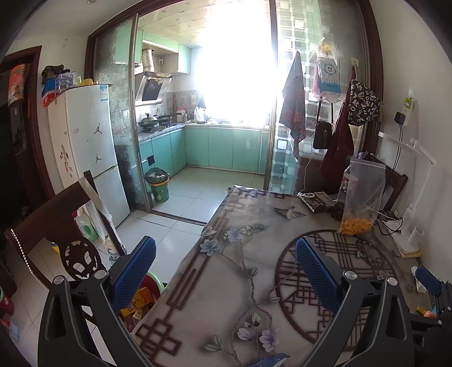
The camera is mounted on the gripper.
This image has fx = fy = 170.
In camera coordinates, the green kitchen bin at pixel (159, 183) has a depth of 1.924 m.
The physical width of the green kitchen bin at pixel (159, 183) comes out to 0.246 m.
